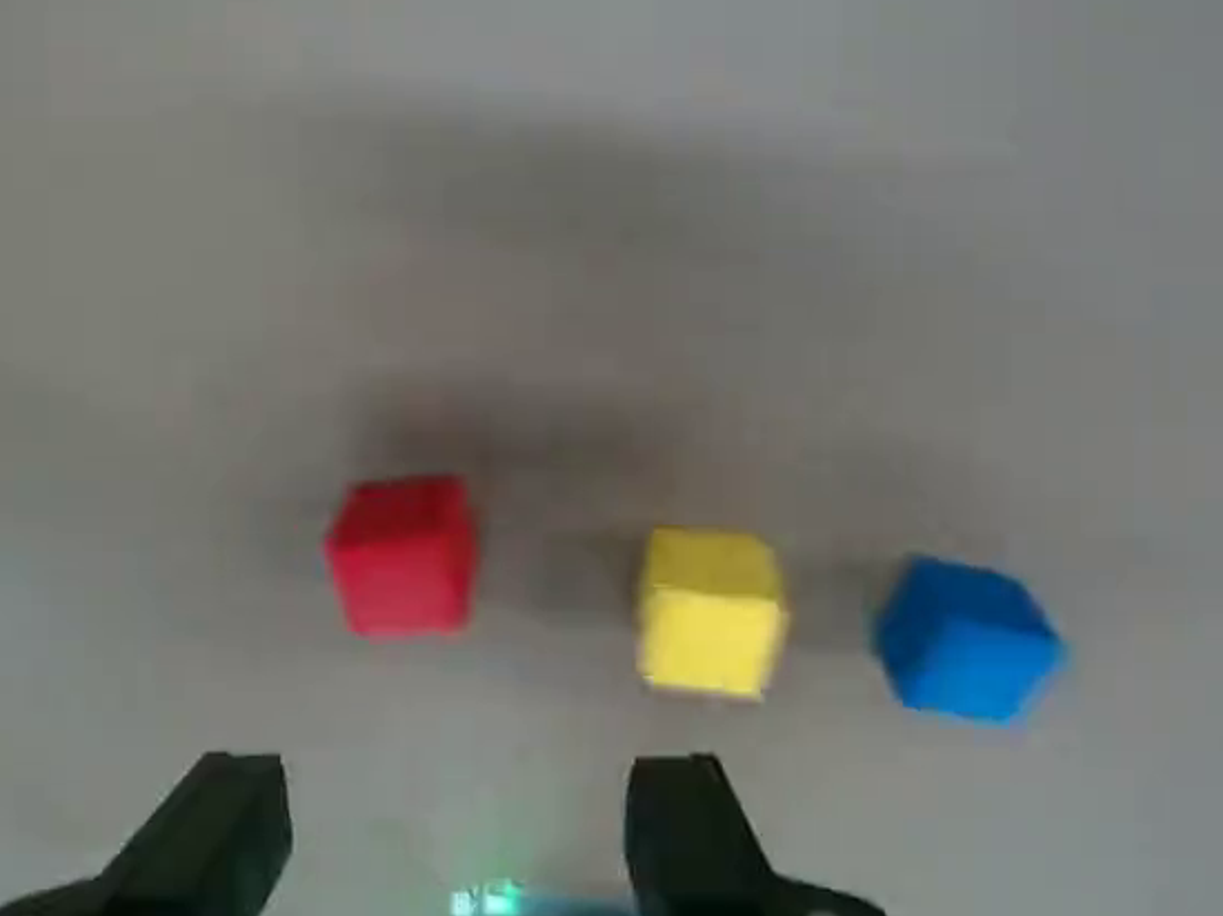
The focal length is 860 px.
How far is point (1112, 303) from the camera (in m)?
0.319
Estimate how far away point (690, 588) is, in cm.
34.3
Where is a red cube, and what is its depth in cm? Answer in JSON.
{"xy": [403, 554], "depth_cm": 33.6}
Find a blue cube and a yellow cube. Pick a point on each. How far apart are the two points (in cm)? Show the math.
Blue cube: pixel (966, 639), depth ≈ 34.3 cm
Yellow cube: pixel (708, 610), depth ≈ 34.2 cm
Difference across the image ≈ 10.5 cm
Depth difference = 34.3 - 34.2 = 0.1 cm
Distance = √(difference across the image² + depth difference²) = √(10.5² + 0.1²) = 10.5 cm
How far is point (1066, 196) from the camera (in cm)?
30.0
